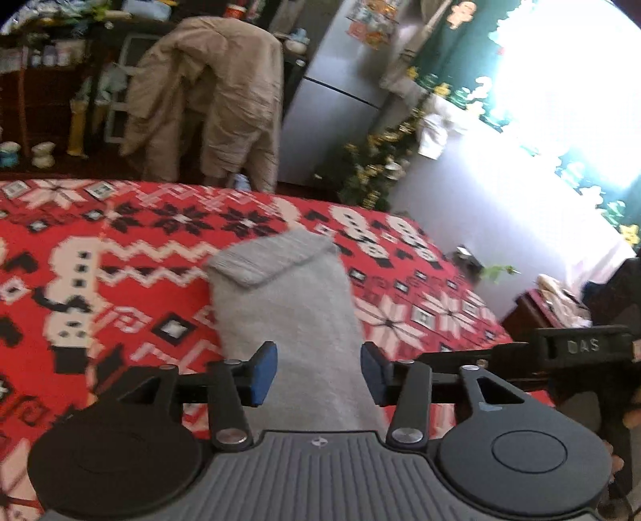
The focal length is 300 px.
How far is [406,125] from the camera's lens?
1.291 meters

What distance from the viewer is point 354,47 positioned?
1138 millimetres

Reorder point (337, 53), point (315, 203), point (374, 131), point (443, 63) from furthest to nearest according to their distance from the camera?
point (374, 131) > point (337, 53) > point (443, 63) > point (315, 203)

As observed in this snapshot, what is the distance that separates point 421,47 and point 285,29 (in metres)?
0.844

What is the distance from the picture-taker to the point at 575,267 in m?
0.745

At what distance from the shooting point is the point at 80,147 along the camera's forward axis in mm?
1011

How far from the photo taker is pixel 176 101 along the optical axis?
756 mm

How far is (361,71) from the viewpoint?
1260mm

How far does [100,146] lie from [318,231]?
5.133ft

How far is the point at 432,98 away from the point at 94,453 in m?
1.537

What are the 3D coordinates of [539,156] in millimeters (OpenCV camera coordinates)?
(749, -423, 752)

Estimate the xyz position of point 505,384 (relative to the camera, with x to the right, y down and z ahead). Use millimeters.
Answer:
(59, 33, 78)

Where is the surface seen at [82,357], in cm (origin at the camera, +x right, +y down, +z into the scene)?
(-16.6, 5.4, 15.3)

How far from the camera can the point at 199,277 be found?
0.260 metres

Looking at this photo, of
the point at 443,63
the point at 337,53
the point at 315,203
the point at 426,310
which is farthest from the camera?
the point at 337,53

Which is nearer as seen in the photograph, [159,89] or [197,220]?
[197,220]

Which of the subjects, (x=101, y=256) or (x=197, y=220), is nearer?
(x=101, y=256)

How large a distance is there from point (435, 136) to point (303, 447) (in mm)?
1438

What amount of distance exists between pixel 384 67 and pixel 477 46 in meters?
0.558

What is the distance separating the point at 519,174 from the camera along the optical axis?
2.992ft

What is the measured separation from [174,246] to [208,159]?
0.788m

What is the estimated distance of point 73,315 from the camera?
16.9 centimetres

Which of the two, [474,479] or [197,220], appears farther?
[197,220]
